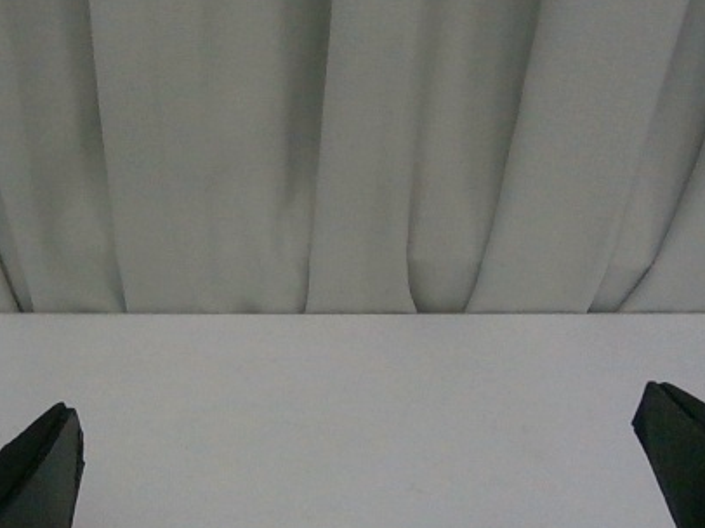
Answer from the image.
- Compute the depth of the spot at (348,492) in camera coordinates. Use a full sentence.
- Measured from the camera, the spot at (348,492) is 410 millimeters away.
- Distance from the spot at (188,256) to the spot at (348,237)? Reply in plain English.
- Straight-line distance, the spot at (348,237) to the spot at (188,256): 120 millimeters.
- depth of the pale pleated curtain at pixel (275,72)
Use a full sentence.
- The distance between the lens and the pale pleated curtain at pixel (275,72) is 424 millimeters.
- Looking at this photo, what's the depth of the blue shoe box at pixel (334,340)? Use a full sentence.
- I can't tell, because I don't see any blue shoe box.
